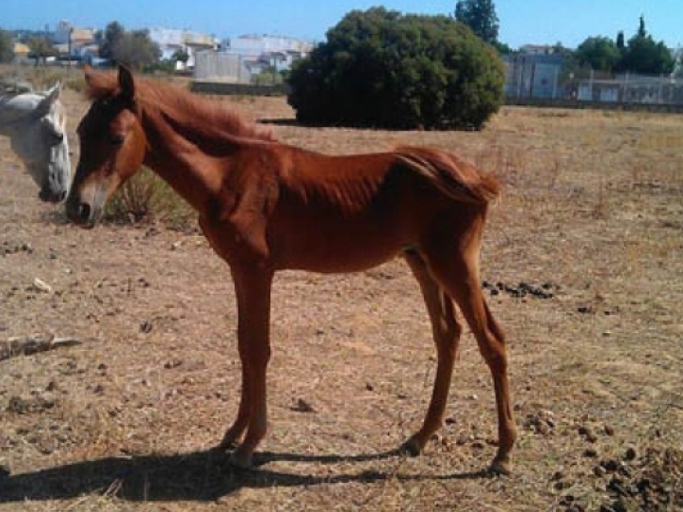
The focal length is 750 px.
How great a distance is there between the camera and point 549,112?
12490mm

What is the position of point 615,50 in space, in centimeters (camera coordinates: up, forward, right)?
(74, 272, 98)

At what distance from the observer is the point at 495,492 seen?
3.32 meters

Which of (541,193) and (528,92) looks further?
(541,193)

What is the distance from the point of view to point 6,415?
12.6 feet

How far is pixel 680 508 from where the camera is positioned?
2.81 meters

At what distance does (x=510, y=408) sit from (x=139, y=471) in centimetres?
175

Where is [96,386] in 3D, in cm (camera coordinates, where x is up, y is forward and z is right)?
(-76, 428, -142)

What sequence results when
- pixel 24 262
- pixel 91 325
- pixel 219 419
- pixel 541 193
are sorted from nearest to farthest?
pixel 219 419, pixel 91 325, pixel 24 262, pixel 541 193

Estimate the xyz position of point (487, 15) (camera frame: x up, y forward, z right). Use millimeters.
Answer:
(943, 2961, 571)

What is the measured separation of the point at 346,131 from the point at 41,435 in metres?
17.9

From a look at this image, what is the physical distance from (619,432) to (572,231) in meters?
5.18

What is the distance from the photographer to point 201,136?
333 cm

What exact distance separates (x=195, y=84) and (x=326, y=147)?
911 centimetres

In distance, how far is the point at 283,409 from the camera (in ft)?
13.6

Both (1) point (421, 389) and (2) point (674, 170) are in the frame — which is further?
(2) point (674, 170)

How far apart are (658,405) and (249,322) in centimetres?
237

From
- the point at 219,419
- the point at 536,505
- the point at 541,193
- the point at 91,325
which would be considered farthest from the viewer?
the point at 541,193

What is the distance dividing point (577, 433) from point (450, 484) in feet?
2.78

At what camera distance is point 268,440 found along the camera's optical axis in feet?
12.5

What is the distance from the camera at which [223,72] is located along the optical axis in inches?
220

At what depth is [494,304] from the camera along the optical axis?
243 inches
